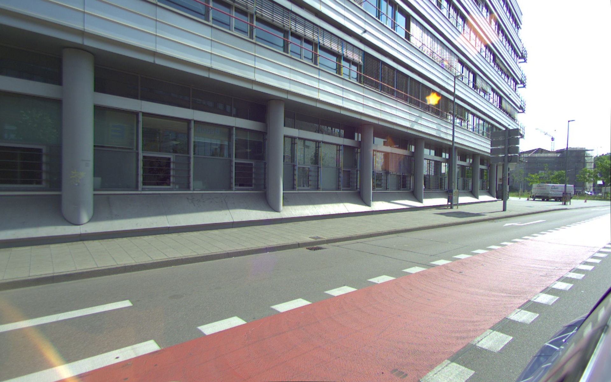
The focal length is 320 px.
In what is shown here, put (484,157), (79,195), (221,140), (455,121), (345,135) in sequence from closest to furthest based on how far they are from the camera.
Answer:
(79,195) → (221,140) → (345,135) → (455,121) → (484,157)

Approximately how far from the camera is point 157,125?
36.3 ft

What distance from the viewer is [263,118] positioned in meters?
11.9

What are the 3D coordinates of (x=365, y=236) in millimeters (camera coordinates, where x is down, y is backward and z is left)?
(1501, -9899, -2022)

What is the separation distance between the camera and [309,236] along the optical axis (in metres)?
8.96

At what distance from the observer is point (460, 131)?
2290cm

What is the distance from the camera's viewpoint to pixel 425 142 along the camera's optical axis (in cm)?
1993

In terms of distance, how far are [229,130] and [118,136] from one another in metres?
3.50

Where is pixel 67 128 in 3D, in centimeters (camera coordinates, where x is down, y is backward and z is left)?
(-130, -727, 539)

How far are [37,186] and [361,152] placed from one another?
496 inches

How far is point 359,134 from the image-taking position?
16.2 m

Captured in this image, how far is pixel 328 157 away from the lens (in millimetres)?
14958

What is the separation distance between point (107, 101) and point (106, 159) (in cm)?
148

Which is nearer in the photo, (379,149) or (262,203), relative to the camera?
(262,203)

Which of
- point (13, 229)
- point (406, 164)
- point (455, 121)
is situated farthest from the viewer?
point (455, 121)

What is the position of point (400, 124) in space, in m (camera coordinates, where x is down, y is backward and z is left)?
(-3.22, -16.82, -5.28)

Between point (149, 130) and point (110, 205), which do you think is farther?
point (149, 130)

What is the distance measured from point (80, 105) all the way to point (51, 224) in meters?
2.69

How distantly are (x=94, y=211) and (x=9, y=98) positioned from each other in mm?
3089

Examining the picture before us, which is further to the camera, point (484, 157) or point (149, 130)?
point (484, 157)

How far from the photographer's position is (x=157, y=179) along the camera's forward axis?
1404 centimetres

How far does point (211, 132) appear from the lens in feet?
35.3

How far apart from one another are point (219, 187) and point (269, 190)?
1.78 m
